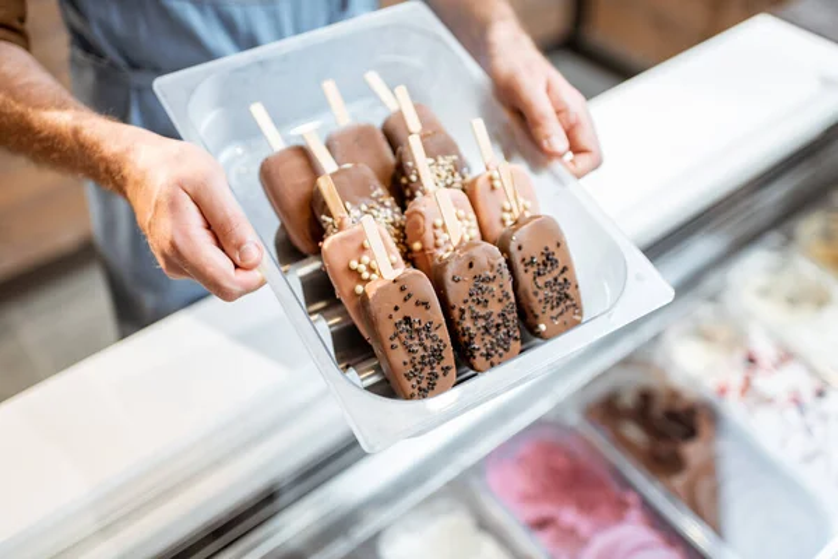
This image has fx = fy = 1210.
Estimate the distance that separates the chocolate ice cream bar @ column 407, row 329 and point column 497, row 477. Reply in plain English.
The real-world distance between the chocolate ice cream bar @ column 407, row 329 and point column 497, row 477 is approximately 27.9 cm.
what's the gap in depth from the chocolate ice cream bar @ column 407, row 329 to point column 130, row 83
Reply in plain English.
With the chocolate ice cream bar @ column 407, row 329 set to zero depth, point column 130, row 83 sits at 22.9 cm.
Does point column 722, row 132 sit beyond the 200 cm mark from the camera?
No
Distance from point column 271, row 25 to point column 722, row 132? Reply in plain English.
The real-world distance between point column 722, row 132 and point column 271, row 25 is approximately 38.6 cm.
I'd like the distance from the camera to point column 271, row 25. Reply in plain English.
Looking through the camera, point column 271, row 25 is about 100.3 cm away.
